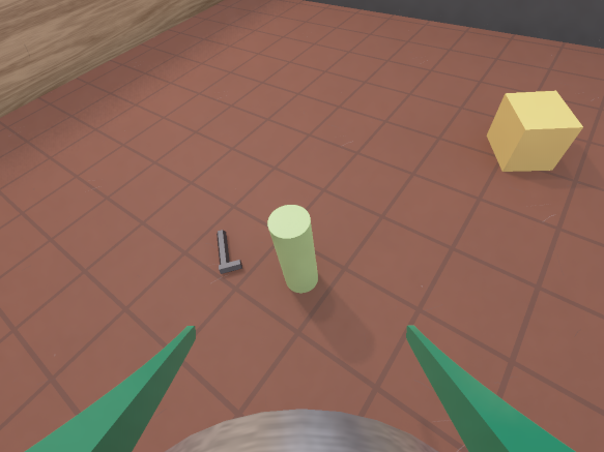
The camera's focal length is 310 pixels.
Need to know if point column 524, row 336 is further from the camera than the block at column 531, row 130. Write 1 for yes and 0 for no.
0
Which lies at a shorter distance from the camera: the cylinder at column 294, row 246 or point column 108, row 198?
The nearer one is the cylinder at column 294, row 246.
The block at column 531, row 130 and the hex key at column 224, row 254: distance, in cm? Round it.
Best guess: 26 cm.
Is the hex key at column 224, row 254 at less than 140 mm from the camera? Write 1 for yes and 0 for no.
0
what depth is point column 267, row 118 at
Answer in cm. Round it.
Close to 36 cm.
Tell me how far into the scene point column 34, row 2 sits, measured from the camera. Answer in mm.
430 mm or so.
